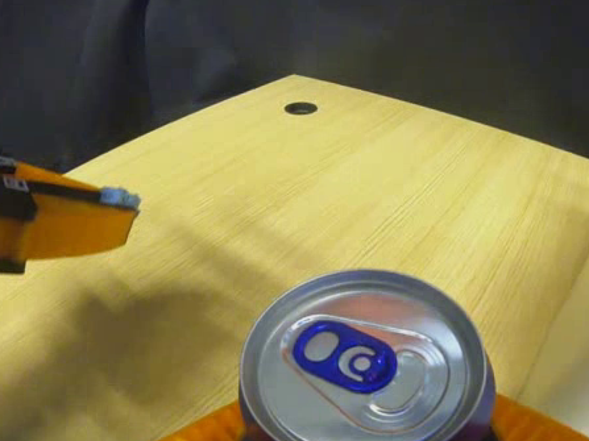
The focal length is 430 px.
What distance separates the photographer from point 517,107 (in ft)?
1.578

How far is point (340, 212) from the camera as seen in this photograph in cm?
39.9

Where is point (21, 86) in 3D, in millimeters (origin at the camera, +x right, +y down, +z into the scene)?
(-515, -269, 617)

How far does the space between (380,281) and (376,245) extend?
0.817ft

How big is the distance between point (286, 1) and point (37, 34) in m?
0.467

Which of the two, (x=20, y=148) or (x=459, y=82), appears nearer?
(x=459, y=82)

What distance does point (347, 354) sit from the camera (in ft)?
0.334

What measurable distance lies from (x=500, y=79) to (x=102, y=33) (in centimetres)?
74.3

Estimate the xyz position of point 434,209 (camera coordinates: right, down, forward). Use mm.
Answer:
(135, -12, 393)

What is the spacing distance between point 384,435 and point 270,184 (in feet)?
1.220

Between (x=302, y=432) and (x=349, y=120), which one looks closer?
(x=302, y=432)

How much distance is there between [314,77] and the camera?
698 mm

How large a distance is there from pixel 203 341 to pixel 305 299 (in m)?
0.205

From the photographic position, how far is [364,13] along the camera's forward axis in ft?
1.776

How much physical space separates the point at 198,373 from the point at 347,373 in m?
0.205

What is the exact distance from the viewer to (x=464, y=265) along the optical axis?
33.1 cm

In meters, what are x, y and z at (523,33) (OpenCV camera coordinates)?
(0.267, -0.260, 0.405)

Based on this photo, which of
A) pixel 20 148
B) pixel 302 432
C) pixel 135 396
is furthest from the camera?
pixel 20 148

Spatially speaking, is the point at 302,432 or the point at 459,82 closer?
the point at 302,432

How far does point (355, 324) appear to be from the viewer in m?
0.108

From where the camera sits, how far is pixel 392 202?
1.329 ft

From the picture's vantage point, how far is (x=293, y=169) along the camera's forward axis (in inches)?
18.33

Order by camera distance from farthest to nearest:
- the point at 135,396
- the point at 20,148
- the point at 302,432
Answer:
1. the point at 20,148
2. the point at 135,396
3. the point at 302,432
